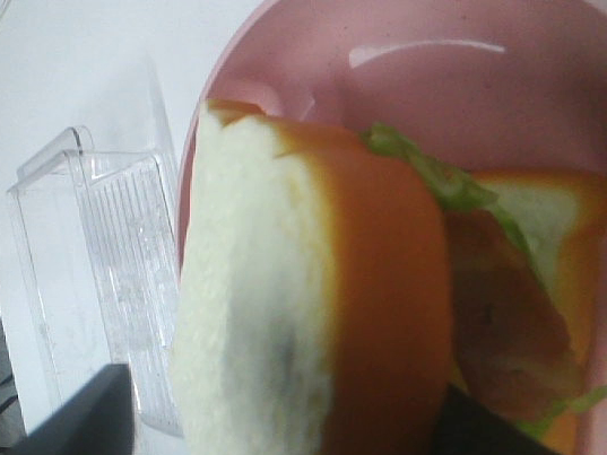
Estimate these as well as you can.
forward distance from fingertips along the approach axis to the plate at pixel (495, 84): 4.5 cm.
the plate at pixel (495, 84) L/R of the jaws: Right.
